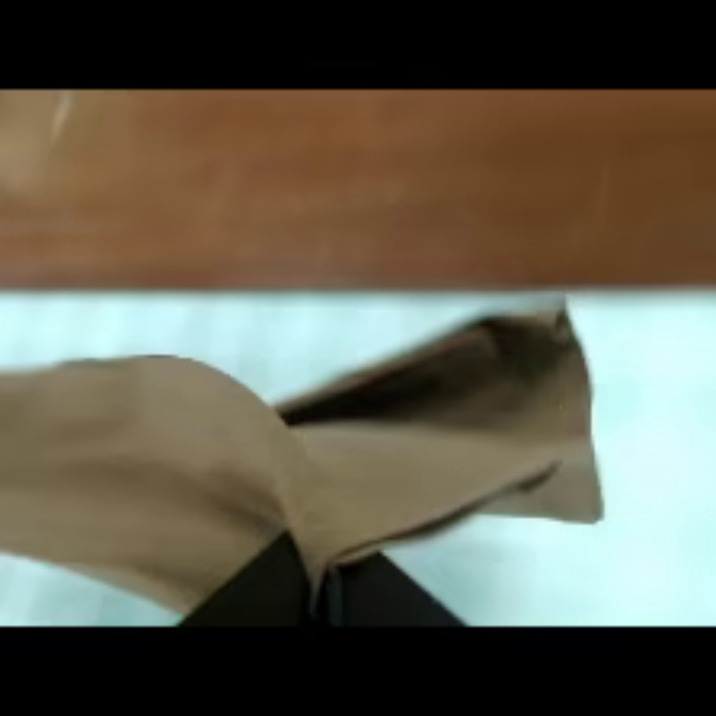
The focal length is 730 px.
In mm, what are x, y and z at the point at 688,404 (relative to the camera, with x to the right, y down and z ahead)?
(260, 5, 505)

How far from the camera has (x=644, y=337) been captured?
526 mm

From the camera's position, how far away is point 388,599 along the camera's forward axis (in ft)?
0.47

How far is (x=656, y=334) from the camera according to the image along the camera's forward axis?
0.52m

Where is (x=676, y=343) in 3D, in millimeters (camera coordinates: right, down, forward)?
(256, -38, 516)

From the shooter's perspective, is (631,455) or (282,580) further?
(631,455)

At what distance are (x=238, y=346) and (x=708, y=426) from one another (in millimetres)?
382

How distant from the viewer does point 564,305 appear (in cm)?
56.4

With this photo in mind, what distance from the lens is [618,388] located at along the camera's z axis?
1.729 feet

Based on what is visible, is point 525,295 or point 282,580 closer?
point 282,580

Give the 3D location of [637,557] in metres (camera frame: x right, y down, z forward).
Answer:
(0.220, 0.108, 0.494)

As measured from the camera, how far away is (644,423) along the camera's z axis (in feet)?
1.69

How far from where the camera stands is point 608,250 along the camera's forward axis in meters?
0.56

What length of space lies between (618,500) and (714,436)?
7.5 centimetres

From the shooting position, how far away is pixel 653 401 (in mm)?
515

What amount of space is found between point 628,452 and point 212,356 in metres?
0.36

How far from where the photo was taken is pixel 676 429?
0.51 m

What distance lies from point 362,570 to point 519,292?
0.47 m

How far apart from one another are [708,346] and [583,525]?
0.15 meters

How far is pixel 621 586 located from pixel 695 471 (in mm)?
92
